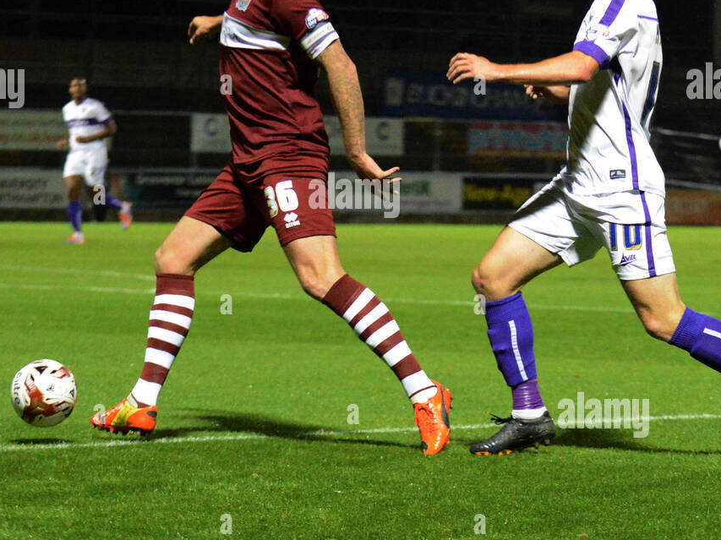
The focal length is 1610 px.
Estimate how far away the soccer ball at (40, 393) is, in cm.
685.2
